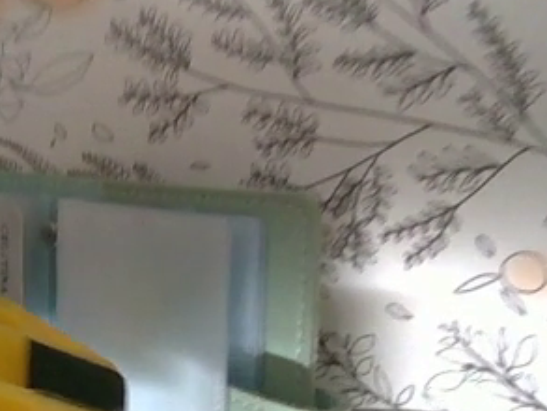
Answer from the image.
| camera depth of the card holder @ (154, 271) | 16.1 centimeters. |
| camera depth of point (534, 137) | 15.8 centimeters. |
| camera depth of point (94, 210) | 17.0 centimeters. |
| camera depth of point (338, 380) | 17.4 centimeters. |
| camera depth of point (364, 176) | 16.9 centimeters. |
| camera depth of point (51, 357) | 13.7 centimeters. |
